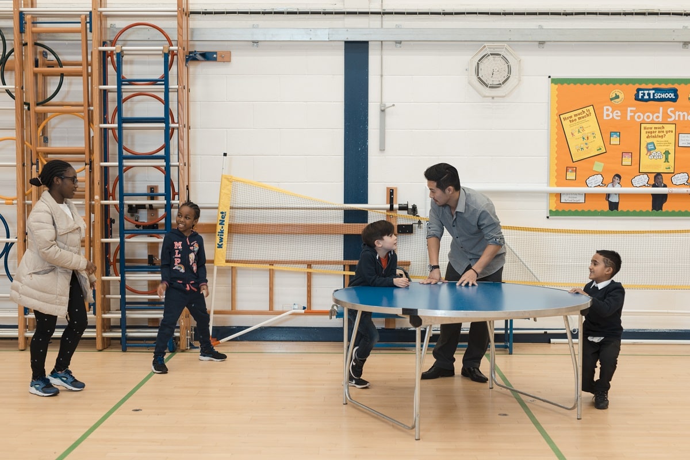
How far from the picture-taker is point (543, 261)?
17.7 feet

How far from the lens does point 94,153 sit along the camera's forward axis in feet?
16.7

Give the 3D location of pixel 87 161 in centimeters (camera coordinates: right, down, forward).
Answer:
(-200, -53, 496)

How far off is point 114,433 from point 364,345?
5.04 ft

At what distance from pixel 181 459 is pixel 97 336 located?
8.26ft

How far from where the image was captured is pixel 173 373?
4.48 metres

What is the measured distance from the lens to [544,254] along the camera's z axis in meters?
5.40

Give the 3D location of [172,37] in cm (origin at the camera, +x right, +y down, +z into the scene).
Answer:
(-145, -162, 541)

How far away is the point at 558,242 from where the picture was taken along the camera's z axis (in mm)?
5402

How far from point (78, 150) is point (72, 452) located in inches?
113

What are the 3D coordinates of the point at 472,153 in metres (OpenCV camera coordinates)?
(1.08, -0.65, 5.45)

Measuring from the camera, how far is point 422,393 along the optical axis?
404cm

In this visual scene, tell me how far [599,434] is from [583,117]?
2.96m

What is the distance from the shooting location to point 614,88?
537 cm

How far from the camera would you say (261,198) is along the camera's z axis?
5406mm

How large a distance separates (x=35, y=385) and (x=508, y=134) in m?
4.02

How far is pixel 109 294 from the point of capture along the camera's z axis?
17.8ft

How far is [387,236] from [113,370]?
2.22 m
